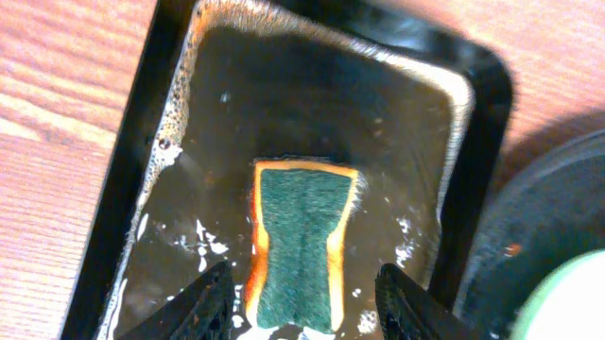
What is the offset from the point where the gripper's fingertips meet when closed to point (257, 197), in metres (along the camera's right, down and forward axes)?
(-0.023, -0.020, 0.061)

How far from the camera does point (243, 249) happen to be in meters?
0.178

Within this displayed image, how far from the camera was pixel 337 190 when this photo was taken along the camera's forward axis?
160 millimetres

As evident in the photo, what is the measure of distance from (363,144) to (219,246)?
104mm

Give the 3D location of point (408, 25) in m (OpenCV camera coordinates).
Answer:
(0.055, -0.077, 0.161)

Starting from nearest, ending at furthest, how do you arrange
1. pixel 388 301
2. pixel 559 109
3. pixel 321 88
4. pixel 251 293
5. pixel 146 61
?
1. pixel 388 301
2. pixel 146 61
3. pixel 251 293
4. pixel 321 88
5. pixel 559 109

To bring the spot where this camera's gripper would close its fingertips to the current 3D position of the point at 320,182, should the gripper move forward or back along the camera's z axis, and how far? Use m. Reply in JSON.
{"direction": "forward", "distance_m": 0.063}

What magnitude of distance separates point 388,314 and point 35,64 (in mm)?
205

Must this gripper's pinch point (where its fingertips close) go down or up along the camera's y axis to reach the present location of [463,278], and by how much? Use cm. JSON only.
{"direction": "down", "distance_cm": 2.6}

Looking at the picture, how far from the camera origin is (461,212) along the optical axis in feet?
0.593

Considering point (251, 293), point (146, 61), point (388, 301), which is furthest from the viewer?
point (251, 293)

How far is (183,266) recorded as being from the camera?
0.563ft

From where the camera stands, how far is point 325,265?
0.160 metres

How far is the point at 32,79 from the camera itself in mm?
160

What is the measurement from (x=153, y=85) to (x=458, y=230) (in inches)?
7.28

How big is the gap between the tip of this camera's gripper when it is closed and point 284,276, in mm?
66

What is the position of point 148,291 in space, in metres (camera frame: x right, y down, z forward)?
(-0.086, 0.066, 0.168)

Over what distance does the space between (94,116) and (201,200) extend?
0.074 metres

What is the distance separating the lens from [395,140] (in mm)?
191

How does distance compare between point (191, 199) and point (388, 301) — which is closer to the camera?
point (388, 301)

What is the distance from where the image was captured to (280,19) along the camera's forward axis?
17.0 centimetres

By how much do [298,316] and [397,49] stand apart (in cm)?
16.1

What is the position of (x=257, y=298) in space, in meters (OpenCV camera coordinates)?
(-0.024, 0.066, 0.157)

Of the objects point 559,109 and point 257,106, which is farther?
point 559,109

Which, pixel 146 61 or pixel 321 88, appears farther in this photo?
pixel 321 88

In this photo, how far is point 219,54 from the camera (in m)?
0.169

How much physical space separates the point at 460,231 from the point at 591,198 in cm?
12.6
